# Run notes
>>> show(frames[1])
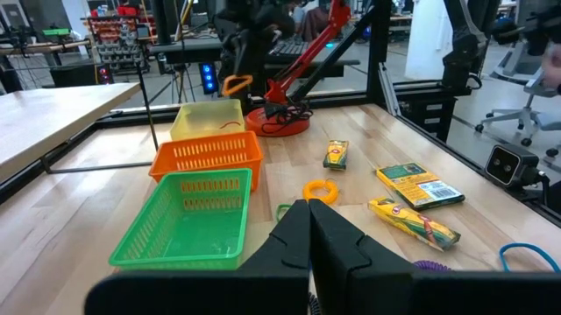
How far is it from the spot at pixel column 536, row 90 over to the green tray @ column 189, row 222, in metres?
2.79 metres
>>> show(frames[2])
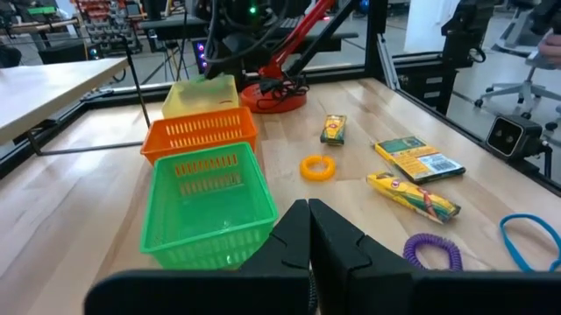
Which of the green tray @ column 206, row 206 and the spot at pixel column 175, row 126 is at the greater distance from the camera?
the spot at pixel column 175, row 126
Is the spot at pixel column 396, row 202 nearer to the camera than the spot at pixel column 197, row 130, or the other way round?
the spot at pixel column 396, row 202
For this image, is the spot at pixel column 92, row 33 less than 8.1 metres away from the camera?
yes
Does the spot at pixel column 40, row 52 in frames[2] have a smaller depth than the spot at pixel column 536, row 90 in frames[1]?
no
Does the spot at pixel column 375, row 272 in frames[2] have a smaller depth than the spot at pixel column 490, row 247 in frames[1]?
yes
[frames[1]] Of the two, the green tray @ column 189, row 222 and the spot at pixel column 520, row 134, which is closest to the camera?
the green tray @ column 189, row 222
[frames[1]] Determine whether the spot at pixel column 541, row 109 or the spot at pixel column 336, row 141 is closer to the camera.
the spot at pixel column 336, row 141
